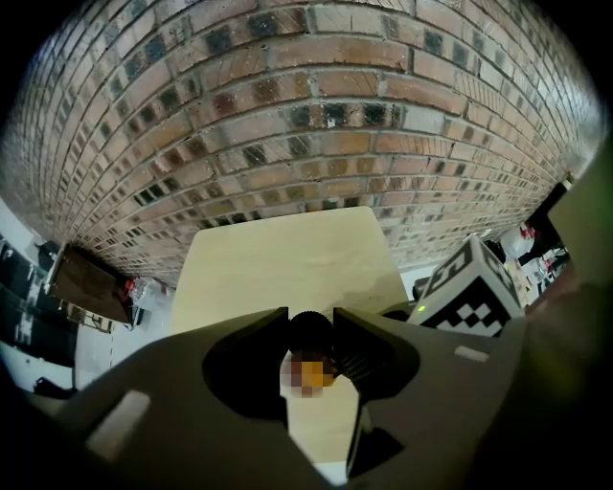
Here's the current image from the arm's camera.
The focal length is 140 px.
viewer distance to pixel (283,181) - 0.350 m.
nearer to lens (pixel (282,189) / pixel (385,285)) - Pixel (385,285).
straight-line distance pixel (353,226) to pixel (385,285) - 0.181 m.
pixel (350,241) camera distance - 0.369 m.
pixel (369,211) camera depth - 0.424 m.
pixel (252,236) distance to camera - 0.414 m.
